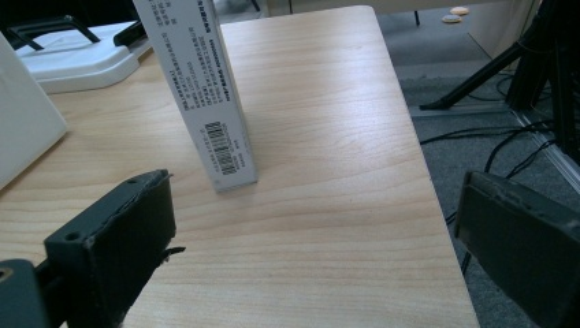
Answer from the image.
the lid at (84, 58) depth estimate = 14.0 in
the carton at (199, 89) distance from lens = 5.6 in
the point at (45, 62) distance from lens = 14.5 in
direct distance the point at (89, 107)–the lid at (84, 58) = 3.5 in
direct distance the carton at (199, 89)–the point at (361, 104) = 5.4 in
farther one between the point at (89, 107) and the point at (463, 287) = The point at (89, 107)
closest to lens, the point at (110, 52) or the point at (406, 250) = The point at (406, 250)
